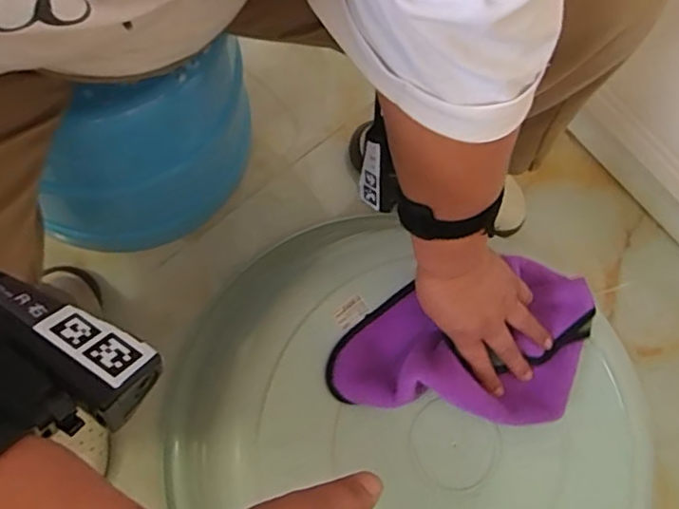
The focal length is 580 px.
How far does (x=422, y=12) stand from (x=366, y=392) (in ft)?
1.136

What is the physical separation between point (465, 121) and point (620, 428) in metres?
0.410

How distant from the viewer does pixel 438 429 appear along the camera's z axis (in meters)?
0.524

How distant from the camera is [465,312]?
47.5cm

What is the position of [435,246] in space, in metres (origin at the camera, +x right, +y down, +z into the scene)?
(0.073, -0.006, 0.443)

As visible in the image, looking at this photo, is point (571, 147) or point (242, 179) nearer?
point (242, 179)

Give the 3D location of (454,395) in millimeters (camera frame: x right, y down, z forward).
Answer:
(98, 120, 495)

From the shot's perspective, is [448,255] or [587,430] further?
[587,430]

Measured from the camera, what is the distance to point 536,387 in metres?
0.537

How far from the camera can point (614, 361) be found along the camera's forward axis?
1.881 ft

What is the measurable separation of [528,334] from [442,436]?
0.120 meters

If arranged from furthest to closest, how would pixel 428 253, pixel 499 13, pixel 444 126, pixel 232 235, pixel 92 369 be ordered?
pixel 232 235 → pixel 428 253 → pixel 444 126 → pixel 499 13 → pixel 92 369

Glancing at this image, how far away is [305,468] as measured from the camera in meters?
0.490

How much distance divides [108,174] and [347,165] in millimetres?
327

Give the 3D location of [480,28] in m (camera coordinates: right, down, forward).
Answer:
(0.058, -0.093, 0.239)

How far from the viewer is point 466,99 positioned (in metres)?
0.284

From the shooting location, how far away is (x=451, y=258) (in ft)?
1.494

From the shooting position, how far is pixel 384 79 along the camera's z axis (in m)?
0.303

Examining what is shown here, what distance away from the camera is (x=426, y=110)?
0.302 metres

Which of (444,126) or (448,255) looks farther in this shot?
(448,255)

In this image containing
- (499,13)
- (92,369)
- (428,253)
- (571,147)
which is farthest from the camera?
(571,147)

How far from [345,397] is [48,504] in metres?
0.360

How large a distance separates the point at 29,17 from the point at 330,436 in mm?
406
